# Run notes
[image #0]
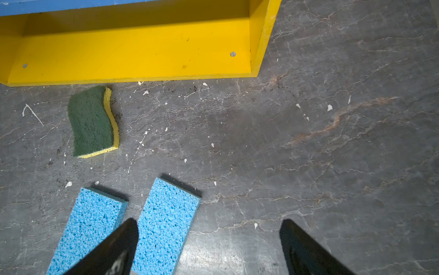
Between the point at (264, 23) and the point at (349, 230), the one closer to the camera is the point at (264, 23).
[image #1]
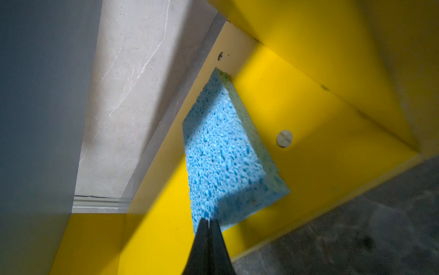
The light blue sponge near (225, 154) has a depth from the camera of eleven centimetres.
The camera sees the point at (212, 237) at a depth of eight centimetres.
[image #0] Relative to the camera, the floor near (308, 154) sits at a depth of twenty-four centimetres.
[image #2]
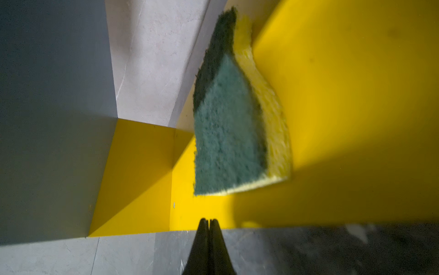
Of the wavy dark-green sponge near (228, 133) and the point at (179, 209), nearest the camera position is the wavy dark-green sponge near (228, 133).
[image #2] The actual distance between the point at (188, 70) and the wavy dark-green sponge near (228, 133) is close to thirty-three centimetres.
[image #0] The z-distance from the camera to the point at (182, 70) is twenty-seven centimetres.
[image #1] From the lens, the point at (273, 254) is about nine centimetres away.
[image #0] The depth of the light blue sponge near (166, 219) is twenty-two centimetres.
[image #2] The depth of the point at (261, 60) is nine centimetres.
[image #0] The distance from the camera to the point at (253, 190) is twenty-three centimetres.
